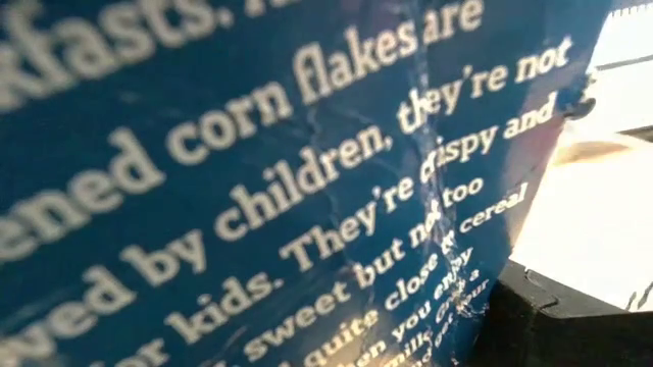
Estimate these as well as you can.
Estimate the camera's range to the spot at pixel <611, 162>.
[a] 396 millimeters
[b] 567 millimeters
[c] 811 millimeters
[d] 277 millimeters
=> a
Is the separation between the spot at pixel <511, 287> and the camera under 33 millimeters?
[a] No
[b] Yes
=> a
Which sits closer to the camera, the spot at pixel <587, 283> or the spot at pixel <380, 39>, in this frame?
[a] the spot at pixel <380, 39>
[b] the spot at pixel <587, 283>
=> a
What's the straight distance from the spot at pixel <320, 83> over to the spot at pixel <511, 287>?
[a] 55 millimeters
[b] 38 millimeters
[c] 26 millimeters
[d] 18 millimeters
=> a
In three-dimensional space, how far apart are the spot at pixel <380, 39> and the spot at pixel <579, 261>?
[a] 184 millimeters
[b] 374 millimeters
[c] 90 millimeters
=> b
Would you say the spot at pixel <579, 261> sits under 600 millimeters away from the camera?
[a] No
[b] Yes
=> b
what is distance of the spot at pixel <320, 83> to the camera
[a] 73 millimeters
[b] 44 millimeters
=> b
